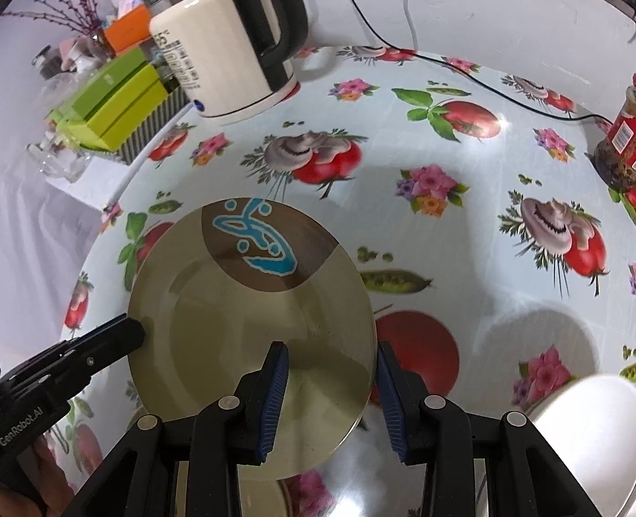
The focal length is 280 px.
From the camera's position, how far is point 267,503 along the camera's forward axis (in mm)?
127

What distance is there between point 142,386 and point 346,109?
0.31m

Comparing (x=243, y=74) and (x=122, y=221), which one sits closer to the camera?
(x=243, y=74)

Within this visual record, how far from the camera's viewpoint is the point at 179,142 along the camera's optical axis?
323 mm

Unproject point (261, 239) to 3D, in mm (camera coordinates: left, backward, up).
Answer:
(29, -138, 10)

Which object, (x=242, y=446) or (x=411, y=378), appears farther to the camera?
(x=411, y=378)

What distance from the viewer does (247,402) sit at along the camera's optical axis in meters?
0.08

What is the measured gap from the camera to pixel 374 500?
12.4 centimetres

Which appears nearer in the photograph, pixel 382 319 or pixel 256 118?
pixel 382 319

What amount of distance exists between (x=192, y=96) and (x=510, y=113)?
14.86 inches

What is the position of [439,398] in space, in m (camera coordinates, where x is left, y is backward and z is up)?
(-0.038, -0.073, -0.043)

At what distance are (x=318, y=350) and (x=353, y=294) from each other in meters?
0.03

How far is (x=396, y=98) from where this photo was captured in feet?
0.88

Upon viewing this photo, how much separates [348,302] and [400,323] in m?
0.07

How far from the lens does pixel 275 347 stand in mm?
111

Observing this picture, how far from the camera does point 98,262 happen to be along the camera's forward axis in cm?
27.0

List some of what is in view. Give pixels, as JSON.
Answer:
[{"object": "red-labelled jar", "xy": [632, 132]}]

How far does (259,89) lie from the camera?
28.1cm
